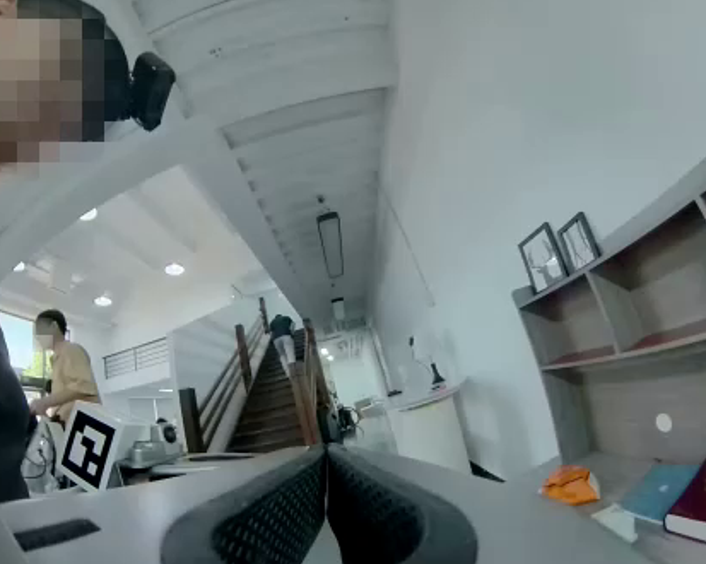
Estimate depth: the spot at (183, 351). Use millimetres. About 2812 mm.
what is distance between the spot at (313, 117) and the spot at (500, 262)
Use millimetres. About 1495 mm.
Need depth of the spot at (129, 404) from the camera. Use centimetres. About 349.3 cm.
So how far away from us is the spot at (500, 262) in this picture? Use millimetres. About 1040 mm.
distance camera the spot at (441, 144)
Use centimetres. About 122.8 cm.
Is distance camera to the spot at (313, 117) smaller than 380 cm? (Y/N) Y.
